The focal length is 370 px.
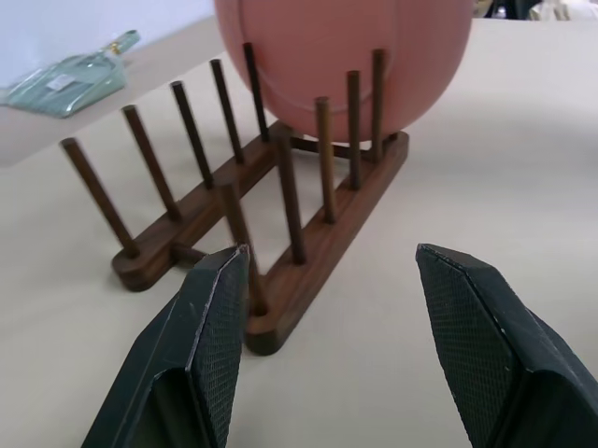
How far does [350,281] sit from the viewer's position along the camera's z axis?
209 millimetres

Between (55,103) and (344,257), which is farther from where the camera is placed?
(55,103)

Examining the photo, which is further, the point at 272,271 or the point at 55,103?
the point at 55,103

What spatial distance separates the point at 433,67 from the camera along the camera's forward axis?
0.742ft

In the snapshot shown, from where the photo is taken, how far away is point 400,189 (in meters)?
0.267

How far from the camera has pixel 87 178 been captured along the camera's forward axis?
184mm

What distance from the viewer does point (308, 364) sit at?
17.3 centimetres

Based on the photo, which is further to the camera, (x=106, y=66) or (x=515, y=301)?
(x=106, y=66)

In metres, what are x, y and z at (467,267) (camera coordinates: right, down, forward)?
(0.036, 0.009, 0.078)

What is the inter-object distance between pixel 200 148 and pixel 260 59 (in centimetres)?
8.7

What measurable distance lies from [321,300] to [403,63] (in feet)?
0.499

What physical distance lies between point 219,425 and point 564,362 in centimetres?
6.2

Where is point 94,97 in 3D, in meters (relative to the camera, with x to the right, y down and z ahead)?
(-0.262, -0.167, 0.473)

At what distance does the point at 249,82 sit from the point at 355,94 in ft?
0.345

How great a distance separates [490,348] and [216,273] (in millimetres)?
55

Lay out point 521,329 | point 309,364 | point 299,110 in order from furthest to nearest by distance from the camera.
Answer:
point 299,110
point 309,364
point 521,329

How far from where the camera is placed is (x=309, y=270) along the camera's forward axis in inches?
7.75

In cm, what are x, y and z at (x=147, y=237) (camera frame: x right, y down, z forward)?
(-9.5, 0.7, 23.2)

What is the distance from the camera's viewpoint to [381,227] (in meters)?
0.240

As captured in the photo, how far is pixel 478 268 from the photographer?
0.255 ft

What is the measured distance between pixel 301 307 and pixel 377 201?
0.347ft

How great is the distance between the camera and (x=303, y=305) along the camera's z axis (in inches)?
7.53

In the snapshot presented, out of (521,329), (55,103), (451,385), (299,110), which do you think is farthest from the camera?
(55,103)
